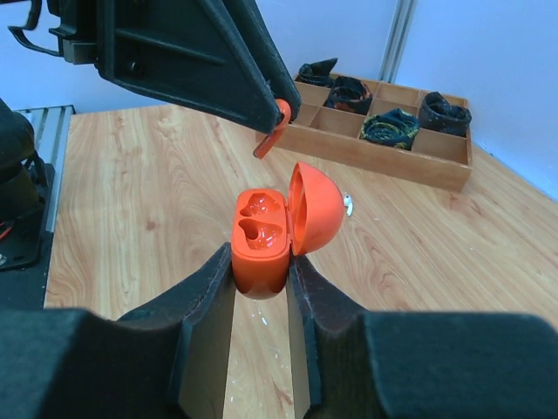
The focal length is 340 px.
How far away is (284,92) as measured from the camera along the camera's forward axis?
16.4 cm

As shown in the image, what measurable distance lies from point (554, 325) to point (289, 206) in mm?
391

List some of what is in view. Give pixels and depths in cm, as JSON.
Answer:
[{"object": "orange charging case", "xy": [262, 235], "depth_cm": 12.3}]

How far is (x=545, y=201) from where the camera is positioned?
521mm

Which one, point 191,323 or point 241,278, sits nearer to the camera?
point 191,323

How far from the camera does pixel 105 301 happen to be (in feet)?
1.16

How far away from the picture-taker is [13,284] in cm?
36.3

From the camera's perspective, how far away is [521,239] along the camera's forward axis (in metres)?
0.46

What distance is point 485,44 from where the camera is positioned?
2.020ft

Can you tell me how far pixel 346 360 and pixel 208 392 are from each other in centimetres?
5.5

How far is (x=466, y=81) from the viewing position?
667 mm

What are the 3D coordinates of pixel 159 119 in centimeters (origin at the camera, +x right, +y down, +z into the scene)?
(-22.4, -16.8, 64.5)

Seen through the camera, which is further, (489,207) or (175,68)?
(489,207)

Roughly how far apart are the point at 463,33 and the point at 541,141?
10.20 inches

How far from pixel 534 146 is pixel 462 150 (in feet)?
0.44

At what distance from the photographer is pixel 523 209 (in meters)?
0.50

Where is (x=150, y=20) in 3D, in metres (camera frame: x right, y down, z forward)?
(-0.055, -0.082, 0.147)

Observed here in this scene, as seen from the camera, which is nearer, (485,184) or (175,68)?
(175,68)
